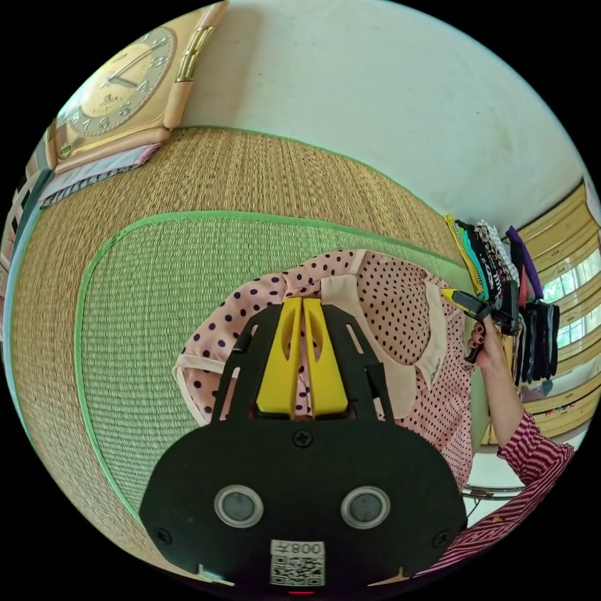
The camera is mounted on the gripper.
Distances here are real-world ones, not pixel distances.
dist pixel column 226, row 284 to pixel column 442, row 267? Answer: 56.6 cm
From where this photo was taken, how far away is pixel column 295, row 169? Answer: 27.2 cm.
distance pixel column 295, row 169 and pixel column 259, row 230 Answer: About 17.7 cm, straight-line.
